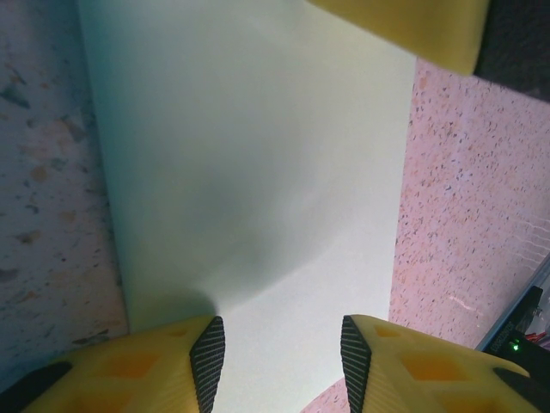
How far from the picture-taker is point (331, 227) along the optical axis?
12.4 cm

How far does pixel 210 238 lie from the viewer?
3.34 inches

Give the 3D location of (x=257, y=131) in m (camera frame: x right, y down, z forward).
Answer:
(-0.004, -0.018, 0.081)

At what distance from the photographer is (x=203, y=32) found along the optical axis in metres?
0.064

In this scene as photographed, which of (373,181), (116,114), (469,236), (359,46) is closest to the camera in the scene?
(116,114)

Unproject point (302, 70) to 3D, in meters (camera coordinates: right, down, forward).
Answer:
(0.007, -0.033, 0.082)

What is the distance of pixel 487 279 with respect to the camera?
0.858 feet

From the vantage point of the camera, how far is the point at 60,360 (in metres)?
0.065

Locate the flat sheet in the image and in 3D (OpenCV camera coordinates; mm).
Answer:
(259, 172), at (-4, -9, 88)

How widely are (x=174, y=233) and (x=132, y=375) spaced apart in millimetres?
29

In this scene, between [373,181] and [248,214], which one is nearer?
[248,214]

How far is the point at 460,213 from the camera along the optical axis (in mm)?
179

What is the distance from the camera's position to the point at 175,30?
61mm

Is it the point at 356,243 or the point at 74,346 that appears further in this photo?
the point at 356,243

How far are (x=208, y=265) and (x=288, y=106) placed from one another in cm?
4.6

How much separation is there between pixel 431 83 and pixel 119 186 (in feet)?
0.364

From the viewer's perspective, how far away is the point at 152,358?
0.066 m
